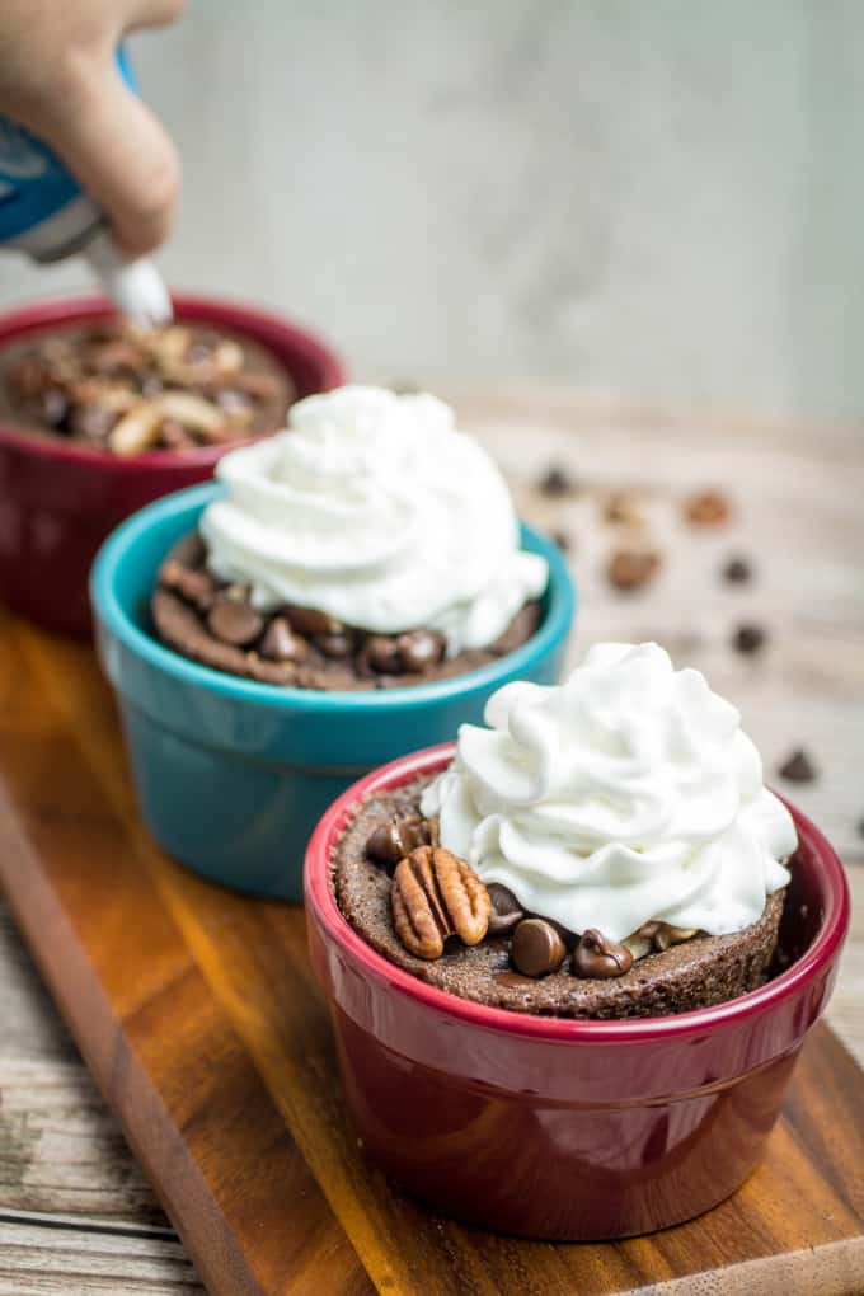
- will need to grip the red ramekin at 560,1075, how wide is it
[meters]
= 0.085
- will need to grip the teal blue ramekin at 266,736, how wide is it
[meters]
= 0.090
- will need to grip the chocolate mug cake at 581,850, how wide is it
[meters]
= 0.079
- will need to grip the pecan half, how wide is it
[meters]
= 0.016
- will need to grip the can nozzle, how wide is it
[meters]
= 0.013
- Where along the depth axis is the teal blue ramekin at 266,736, counting from the camera in meters?
= 0.508
- How far is the teal blue ramekin at 266,736 to the can nozzle at 130,282 in meters?
= 0.157
- Guess how far the can nozzle is from the lens. [meters]
= 0.616
